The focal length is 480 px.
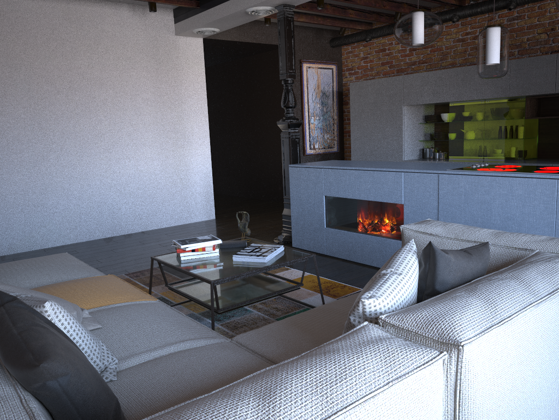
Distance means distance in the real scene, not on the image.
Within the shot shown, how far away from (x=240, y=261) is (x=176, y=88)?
3923 mm

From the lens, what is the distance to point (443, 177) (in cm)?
344

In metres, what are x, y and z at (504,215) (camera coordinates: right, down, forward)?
(1.46, 0.01, 3.14)

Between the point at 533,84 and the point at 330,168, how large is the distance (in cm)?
250

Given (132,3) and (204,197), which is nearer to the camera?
(132,3)

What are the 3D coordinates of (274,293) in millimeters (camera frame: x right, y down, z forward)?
(-31, 481, 2909)

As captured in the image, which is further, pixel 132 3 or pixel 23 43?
pixel 132 3

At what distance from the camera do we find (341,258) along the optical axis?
438cm

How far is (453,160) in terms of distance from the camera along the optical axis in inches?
239

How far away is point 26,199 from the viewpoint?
525cm

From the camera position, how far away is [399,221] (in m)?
3.82

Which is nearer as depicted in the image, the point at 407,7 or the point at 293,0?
the point at 293,0

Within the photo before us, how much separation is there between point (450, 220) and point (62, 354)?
289 centimetres

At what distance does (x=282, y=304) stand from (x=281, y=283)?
218 mm

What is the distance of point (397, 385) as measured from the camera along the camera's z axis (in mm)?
1042

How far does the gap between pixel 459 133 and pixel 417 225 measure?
4.06m

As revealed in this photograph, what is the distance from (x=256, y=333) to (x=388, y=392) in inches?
39.3

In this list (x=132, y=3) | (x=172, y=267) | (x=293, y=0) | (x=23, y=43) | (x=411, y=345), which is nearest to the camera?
(x=411, y=345)

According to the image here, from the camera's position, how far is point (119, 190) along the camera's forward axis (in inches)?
232

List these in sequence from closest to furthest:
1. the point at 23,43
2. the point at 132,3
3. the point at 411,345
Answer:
the point at 411,345 → the point at 23,43 → the point at 132,3

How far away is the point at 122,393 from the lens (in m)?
1.48

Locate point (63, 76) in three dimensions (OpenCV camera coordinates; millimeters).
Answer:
(-2389, -1506, 5356)

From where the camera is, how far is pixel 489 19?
6.02 m
